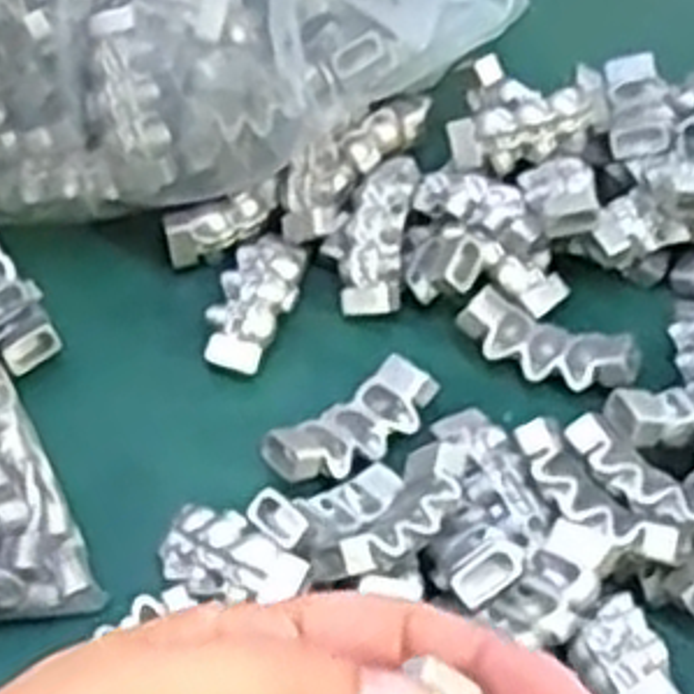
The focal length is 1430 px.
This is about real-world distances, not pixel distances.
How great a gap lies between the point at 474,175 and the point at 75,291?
0.119m

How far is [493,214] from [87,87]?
0.117 meters

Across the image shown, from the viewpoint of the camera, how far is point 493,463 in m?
0.361

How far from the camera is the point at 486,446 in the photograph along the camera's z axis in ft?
1.196

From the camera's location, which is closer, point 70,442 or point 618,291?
point 70,442

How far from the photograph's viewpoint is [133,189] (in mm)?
389

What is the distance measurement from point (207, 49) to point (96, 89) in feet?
0.115

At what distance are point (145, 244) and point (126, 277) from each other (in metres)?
0.013

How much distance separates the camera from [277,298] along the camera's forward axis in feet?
1.290

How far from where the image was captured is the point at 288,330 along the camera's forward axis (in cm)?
39.7

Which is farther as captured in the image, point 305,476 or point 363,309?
point 363,309

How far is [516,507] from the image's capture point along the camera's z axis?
0.357 metres

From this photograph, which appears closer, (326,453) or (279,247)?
(326,453)

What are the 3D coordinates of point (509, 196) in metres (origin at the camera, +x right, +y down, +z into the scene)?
(0.045, -0.042, 0.402)

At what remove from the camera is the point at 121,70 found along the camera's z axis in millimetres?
375

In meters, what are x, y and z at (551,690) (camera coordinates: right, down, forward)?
(0.035, 0.058, 0.247)

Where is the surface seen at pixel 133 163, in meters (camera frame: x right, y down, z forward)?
(-0.058, -0.049, 0.381)

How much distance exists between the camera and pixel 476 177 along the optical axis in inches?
16.02

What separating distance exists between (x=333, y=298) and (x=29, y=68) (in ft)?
0.346

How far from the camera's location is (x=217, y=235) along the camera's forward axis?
1.330ft

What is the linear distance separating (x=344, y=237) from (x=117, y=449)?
3.42 inches
